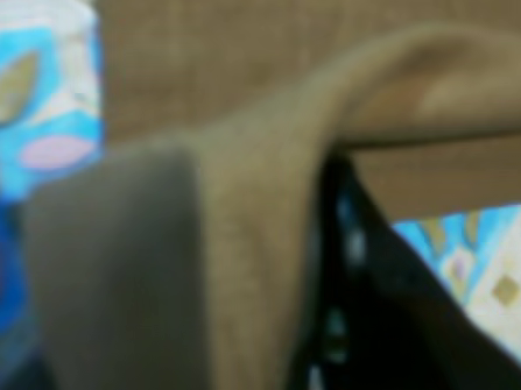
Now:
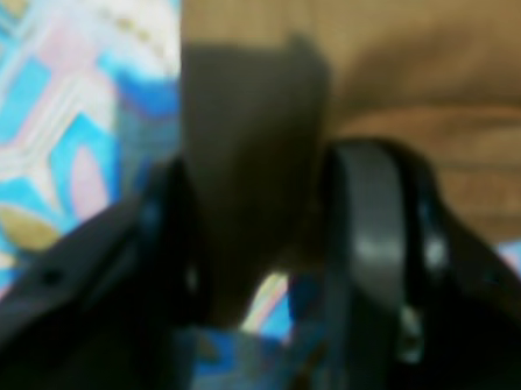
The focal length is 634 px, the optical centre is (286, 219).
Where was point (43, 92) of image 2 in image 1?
out of view
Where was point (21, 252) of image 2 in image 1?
out of view
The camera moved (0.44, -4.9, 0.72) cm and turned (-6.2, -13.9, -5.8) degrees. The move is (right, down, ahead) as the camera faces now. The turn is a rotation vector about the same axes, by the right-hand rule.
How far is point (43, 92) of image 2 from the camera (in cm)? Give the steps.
Same point in image 1: out of view, so can't triangulate
Depth by eye: about 13.9 cm
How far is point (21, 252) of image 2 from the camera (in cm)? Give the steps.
Same point in image 1: out of view, so can't triangulate
Depth by eye: about 14.6 cm
